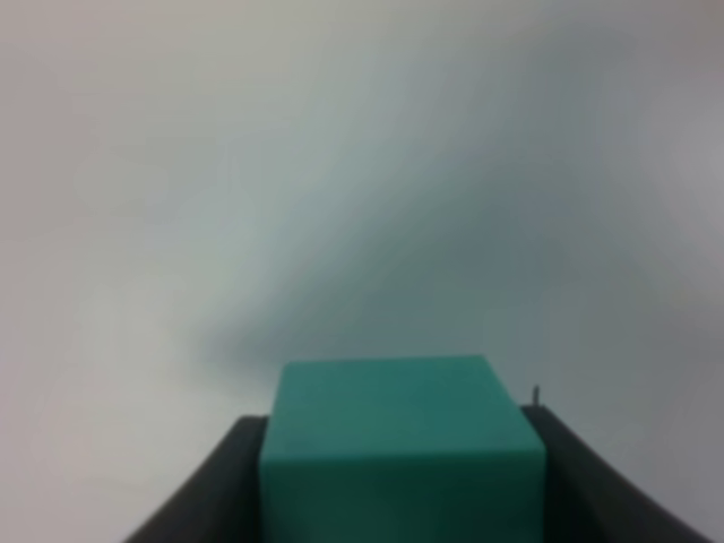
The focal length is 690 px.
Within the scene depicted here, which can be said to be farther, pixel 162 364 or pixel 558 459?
pixel 162 364

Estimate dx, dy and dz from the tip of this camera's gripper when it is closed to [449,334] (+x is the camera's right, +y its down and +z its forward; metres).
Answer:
(0.020, -0.014, 0.061)

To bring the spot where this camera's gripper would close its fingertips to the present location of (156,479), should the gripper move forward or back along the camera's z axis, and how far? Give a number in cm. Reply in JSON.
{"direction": "back", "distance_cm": 2.2}

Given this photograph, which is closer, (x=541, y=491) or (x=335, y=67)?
(x=541, y=491)

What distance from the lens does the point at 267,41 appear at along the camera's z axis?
0.566ft

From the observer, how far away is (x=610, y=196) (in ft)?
0.58

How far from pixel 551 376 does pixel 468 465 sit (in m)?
0.08

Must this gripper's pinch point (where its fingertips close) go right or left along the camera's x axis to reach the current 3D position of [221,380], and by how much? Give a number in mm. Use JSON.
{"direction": "left", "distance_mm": 40}

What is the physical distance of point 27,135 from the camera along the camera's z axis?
6.84 inches

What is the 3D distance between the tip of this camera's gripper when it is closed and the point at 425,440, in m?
0.01

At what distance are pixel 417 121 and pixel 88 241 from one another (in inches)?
3.51

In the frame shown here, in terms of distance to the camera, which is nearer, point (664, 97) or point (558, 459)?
point (558, 459)

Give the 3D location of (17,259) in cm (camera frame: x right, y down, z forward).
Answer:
(-8.8, -0.3, 17.7)

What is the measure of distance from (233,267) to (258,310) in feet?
0.04

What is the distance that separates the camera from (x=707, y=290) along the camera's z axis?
181 mm

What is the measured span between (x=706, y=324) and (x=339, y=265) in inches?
3.82

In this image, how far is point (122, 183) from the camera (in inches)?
6.90

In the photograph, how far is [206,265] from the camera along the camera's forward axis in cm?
17.8

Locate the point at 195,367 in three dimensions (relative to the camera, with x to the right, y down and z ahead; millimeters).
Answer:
(-44, 25, 180)

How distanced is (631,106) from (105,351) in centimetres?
14.8

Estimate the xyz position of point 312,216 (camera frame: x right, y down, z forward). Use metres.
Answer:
(-0.013, -0.014, 0.177)

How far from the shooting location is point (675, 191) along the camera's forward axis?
0.586ft

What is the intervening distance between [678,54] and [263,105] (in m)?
0.10

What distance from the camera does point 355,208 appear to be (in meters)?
0.18

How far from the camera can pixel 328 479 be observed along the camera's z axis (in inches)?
4.21
